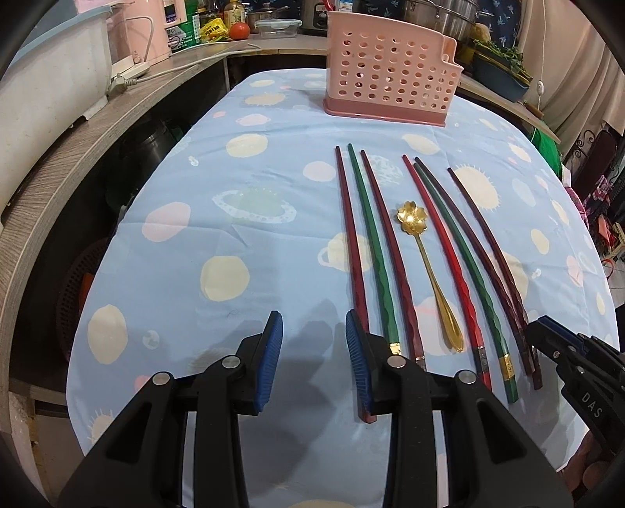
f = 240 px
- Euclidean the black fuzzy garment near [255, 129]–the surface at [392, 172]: black fuzzy garment not visible
